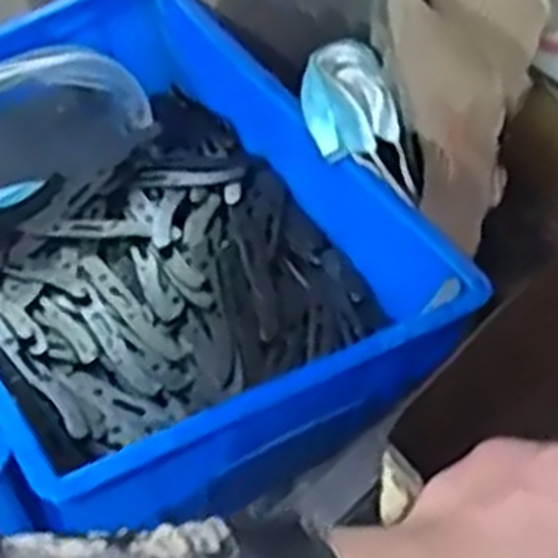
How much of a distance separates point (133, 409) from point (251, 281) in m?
0.133

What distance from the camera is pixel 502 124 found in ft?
1.808

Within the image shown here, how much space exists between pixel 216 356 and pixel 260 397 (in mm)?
131

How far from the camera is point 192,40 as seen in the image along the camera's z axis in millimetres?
870

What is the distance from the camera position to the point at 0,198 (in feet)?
2.639

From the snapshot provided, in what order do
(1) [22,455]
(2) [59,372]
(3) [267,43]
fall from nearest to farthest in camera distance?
(1) [22,455] < (2) [59,372] < (3) [267,43]

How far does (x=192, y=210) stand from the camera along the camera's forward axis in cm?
78.6

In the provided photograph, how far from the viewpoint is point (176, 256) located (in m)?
0.762

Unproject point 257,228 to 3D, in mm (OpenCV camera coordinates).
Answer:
(-16, -39, 775)

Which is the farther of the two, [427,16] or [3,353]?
[3,353]

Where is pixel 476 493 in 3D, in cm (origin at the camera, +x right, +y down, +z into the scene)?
(8.2, 9.0, 42.0)

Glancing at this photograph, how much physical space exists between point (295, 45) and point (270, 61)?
4.6 centimetres

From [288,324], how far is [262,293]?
0.107 ft

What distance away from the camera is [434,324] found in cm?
62.5

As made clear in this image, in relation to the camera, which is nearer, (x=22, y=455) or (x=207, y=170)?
(x=22, y=455)

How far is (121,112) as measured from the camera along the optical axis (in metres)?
0.836

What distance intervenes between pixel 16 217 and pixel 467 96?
0.397 meters

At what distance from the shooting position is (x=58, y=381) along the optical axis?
697mm

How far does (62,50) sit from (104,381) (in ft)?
0.933

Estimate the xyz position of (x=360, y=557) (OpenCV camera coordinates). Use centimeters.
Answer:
(3.0, 10.3, 37.5)

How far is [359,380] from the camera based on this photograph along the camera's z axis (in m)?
0.617

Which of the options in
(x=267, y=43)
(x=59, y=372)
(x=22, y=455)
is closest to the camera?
(x=22, y=455)

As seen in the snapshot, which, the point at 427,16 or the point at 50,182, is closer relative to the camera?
the point at 427,16
